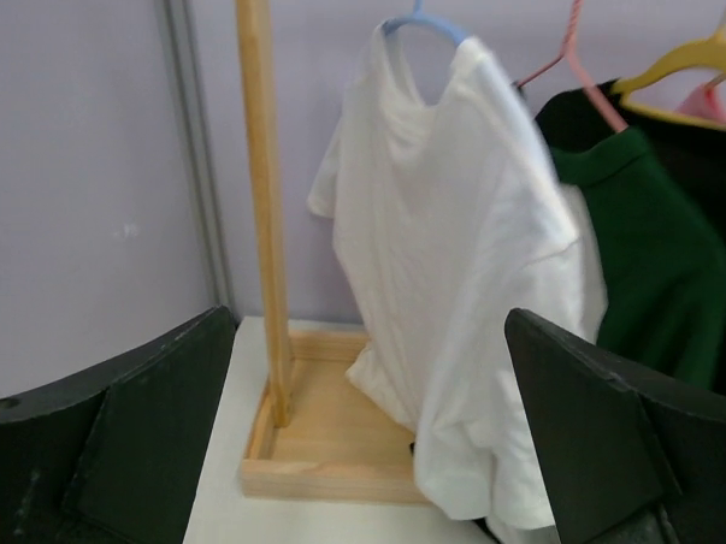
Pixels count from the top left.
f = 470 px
1. How far to the left or right of where the gripper is pointing is the black t-shirt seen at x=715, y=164?
26.8 centimetres to the right
2. How much reach is still needed along the approach axis to get level with the black t-shirt?
21.6 centimetres
